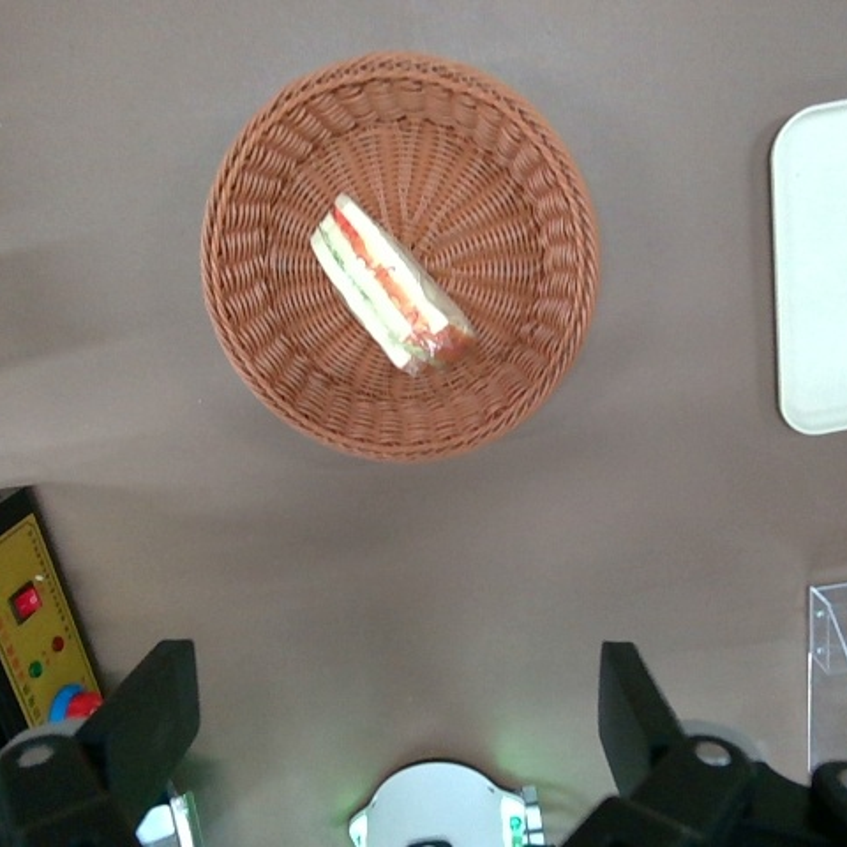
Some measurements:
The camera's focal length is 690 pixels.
1. If the ratio of the length of the sandwich to the length of the basket at column 267, row 352 were reported as less than 1, would that be an error?
no
2. Centered and lined up on top of the basket at column 267, row 352, would the sandwich extend past both ends of it?
no
3. In a right-to-left scan of the image, is the basket at column 267, row 352 met before or after the midpoint?
after
